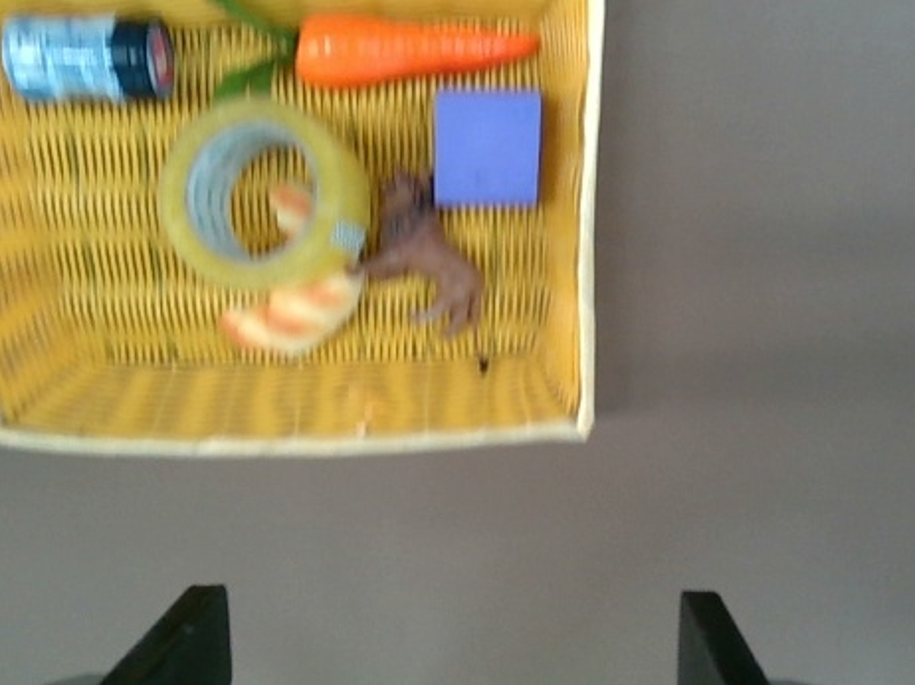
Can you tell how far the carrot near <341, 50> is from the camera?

About 17.4 inches

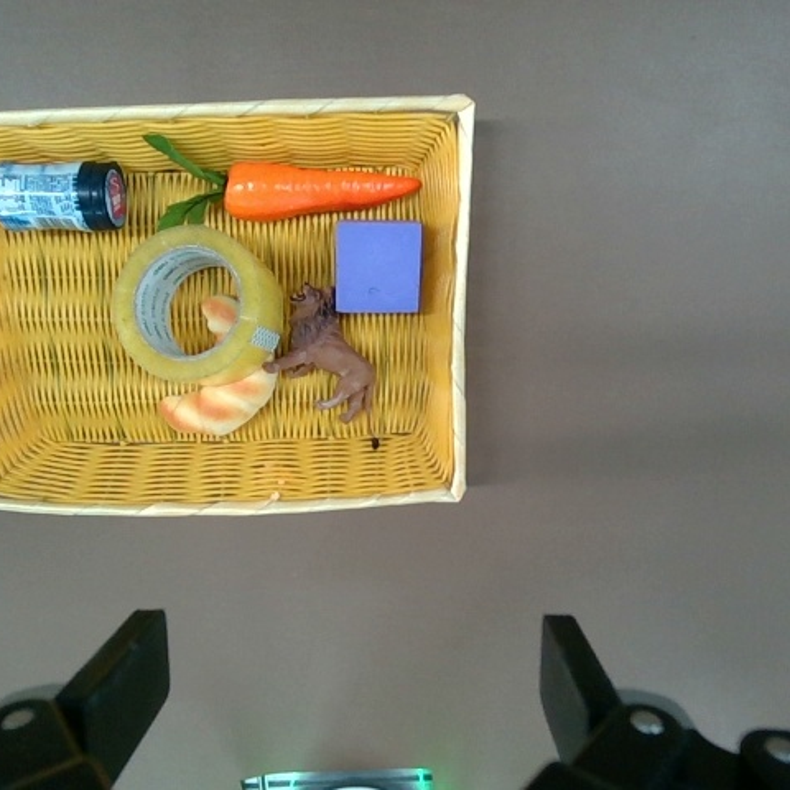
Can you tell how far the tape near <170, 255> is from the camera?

About 18.1 inches

